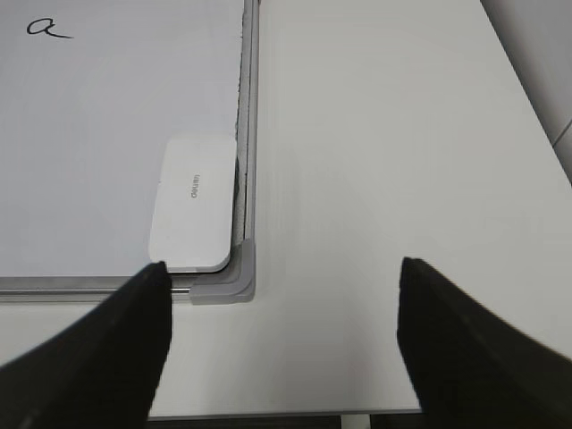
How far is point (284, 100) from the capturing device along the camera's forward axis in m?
0.465

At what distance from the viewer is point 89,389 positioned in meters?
0.073

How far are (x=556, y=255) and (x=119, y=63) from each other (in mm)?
463

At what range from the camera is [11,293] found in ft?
1.063

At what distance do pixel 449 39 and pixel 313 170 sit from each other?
0.264m

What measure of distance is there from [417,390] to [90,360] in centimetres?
7.5

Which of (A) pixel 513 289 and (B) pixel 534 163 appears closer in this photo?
(A) pixel 513 289

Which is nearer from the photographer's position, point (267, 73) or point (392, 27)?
point (267, 73)

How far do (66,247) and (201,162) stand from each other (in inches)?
4.93

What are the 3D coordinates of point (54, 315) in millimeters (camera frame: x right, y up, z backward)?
(-171, -87, -325)

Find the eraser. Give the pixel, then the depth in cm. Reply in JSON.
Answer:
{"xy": [193, 202], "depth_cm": 34.3}

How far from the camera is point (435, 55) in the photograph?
0.511 meters

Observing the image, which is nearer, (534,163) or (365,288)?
(365,288)

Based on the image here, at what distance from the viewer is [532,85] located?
0.499 metres

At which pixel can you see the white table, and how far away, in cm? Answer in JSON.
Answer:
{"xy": [374, 133], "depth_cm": 43.7}

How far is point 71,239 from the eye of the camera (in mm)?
354

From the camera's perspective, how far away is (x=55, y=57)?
0.488m

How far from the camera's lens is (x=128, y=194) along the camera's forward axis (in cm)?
38.1

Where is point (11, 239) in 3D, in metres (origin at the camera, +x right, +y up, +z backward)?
(-0.222, -0.033, -0.354)
